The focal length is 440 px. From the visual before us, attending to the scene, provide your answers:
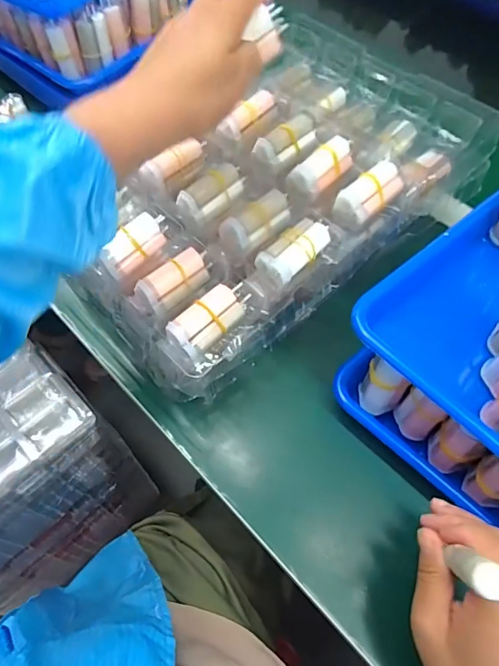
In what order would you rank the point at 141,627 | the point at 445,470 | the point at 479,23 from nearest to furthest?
the point at 141,627, the point at 445,470, the point at 479,23

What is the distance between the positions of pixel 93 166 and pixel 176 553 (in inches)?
16.86

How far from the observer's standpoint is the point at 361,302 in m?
0.36

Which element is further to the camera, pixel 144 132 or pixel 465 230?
pixel 465 230

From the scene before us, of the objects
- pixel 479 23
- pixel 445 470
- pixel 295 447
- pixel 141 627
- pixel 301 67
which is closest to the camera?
pixel 141 627

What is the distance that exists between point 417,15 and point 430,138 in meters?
0.50

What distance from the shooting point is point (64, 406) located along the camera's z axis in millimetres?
687

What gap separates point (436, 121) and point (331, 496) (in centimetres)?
40.9

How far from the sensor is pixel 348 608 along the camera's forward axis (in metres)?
0.40

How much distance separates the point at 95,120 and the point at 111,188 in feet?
0.13

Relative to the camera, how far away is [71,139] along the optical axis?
10.77 inches

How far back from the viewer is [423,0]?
2.793 ft

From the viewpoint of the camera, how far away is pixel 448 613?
0.26m

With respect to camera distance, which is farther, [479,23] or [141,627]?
[479,23]

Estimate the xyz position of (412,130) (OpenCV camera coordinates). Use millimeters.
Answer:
(171, -208, 514)

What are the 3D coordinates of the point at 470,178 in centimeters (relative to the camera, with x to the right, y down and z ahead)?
(22.3, -14.9, 48.8)

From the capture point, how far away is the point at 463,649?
0.787ft

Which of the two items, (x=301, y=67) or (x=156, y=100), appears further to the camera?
(x=301, y=67)

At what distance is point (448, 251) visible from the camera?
0.40 meters

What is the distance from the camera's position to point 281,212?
0.42 m

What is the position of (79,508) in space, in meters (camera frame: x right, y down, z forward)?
(-0.341, 0.355, 0.803)

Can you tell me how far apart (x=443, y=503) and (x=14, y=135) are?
1.250 feet

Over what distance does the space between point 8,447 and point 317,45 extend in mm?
692
